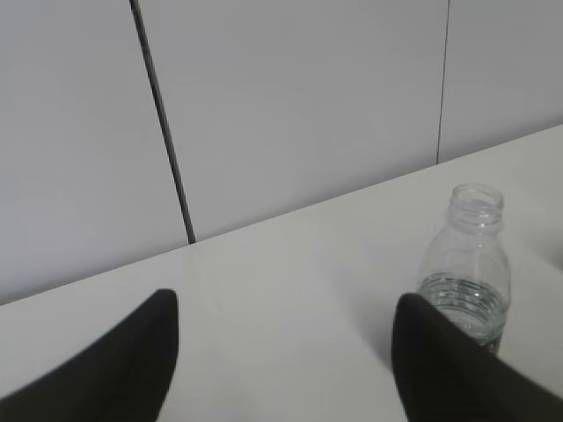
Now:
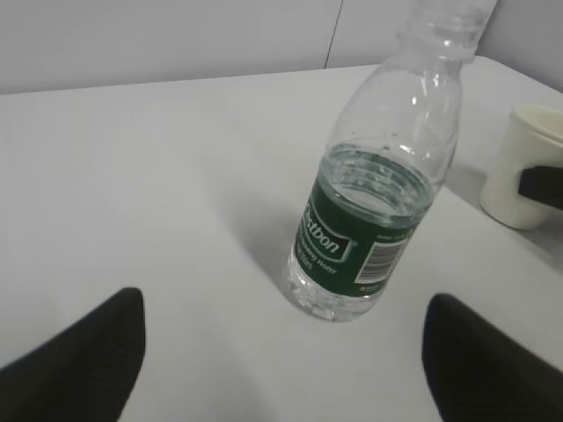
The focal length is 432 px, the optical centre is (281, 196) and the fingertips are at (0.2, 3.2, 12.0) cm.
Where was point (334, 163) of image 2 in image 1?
[429, 291]
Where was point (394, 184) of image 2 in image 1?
[481, 303]
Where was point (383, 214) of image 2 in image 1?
[475, 328]
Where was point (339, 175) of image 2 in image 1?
[436, 298]
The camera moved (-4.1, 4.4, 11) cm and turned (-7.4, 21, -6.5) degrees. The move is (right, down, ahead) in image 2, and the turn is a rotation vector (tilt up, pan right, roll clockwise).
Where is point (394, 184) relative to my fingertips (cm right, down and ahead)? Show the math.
Match in image 1: (481, 303)
Lens distortion: small
Without the rotation = (481, 303) rotated by (7.4, -21, 6.5) degrees = (299, 249)
Disparity in x = 299 - 394 = -95 px
Pixels from centre = 299 - 281 = 18 px
Depth = (focal length × move right - pixels from centre × move ahead) / disparity = (432 × (-4.1) - 18 × 11) / (-95) = (-1771.2 - 198) / (-95) = -1969.2 / (-95) = 20.7 cm
Right of the camera = (x - centre x) × depth / focal length = (394 - 281) × 20.7 / 432 = 5.4 cm
Down from the camera = (y - centre y) × depth / focal length = (184 - 196) × 20.7 / 432 = -0.6 cm
Offset = (right, down, depth) - fingertips = (5.4, -0.6, 20.7) - (0.2, 3.2, 12.0) = (5.2, -3.8, 8.7) cm
If I closed now, would that point be between the fingertips? no
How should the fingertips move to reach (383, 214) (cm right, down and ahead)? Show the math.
Match in image 1: (475, 328)
Lens distortion: small
Without the rotation = (475, 328) rotated by (7.4, -21, 6.5) degrees = (291, 271)
Disparity in x = 291 - 383 = -92 px
Pixels from centre = 291 - 281 = 10 px
Depth = (focal length × move right - pixels from centre × move ahead) / disparity = (432 × (-4.1) - 10 × 11) / (-92) = (-1771.2 - 110) / (-92) = -1881.2 / (-92) = 20.4 cm
Right of the camera = (x - centre x) × depth / focal length = (383 - 281) × 20.4 / 432 = 4.8 cm
Down from the camera = (y - centre y) × depth / focal length = (214 - 196) × 20.4 / 432 = 0.8 cm
Offset = (right, down, depth) - fingertips = (4.8, 0.8, 20.4) - (0.2, 3.2, 12.0) = (4.6, -2.4, 8.4) cm
If I closed now, would that point be between the fingertips? no
